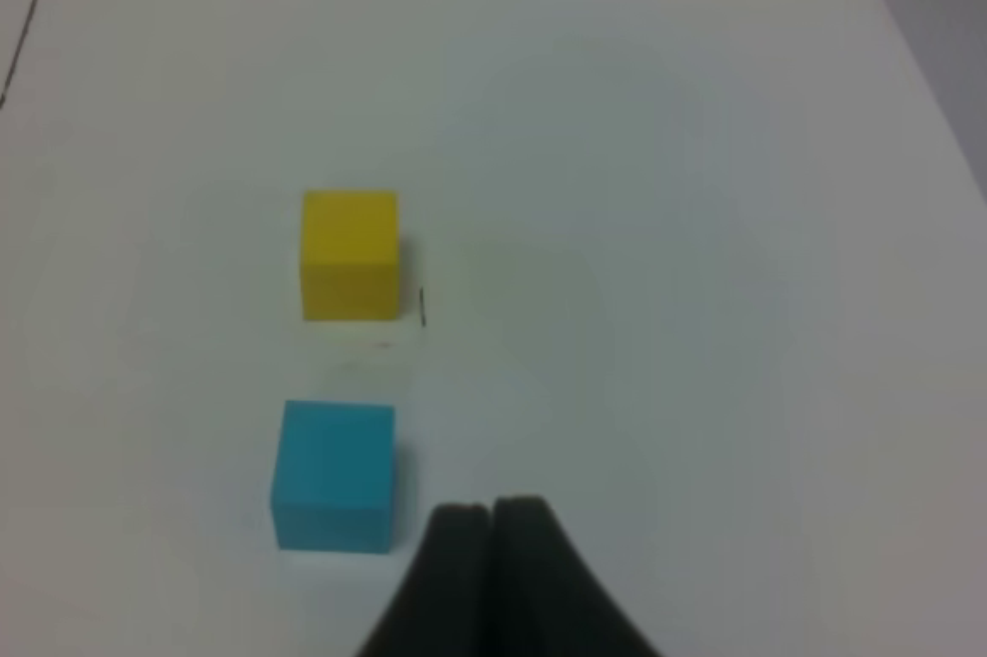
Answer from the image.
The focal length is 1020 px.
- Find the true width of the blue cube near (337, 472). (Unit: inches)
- ~1.6 in.
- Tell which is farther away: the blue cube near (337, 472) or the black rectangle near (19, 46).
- The black rectangle.
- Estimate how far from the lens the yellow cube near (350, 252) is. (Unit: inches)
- ~16.2 in.
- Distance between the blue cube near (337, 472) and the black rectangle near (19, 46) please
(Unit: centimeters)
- ~32.3 cm.
